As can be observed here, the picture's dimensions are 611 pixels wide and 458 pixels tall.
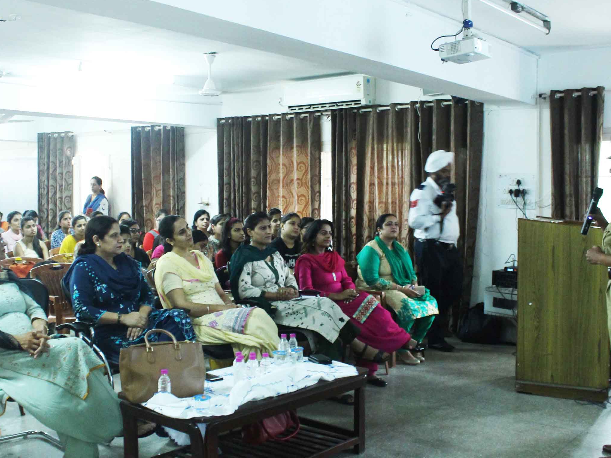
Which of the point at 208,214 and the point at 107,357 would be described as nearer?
the point at 107,357

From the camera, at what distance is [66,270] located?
5607mm

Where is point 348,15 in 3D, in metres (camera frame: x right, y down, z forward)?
(0.28, -1.37, 4.71)

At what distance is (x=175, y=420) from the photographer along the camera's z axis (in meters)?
3.00

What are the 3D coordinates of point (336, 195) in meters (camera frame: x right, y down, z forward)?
(0.34, -0.36, 7.98)

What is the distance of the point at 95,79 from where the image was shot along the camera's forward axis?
8217 mm

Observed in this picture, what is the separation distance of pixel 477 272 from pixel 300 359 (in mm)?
3833

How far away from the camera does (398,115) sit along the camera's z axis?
24.7 feet

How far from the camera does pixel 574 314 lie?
472 centimetres

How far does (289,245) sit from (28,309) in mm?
2167

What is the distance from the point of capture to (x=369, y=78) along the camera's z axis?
7690mm

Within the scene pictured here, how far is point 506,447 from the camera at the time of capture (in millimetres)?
3860

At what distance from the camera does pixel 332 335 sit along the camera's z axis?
468 centimetres

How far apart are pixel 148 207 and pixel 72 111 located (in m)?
2.25

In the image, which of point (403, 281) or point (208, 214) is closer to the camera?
point (403, 281)

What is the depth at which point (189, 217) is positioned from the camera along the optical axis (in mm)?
9862

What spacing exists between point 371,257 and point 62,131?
7.11 meters

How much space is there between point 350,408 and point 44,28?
3.91 meters

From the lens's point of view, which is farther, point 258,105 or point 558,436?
point 258,105

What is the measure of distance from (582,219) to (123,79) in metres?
5.14

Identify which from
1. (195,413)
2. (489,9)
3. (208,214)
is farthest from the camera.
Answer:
(208,214)

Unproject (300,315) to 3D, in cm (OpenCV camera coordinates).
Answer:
(-3, 56, 470)

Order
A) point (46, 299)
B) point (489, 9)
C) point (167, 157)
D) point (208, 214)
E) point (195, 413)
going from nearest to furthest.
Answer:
point (195, 413) < point (46, 299) < point (489, 9) < point (208, 214) < point (167, 157)
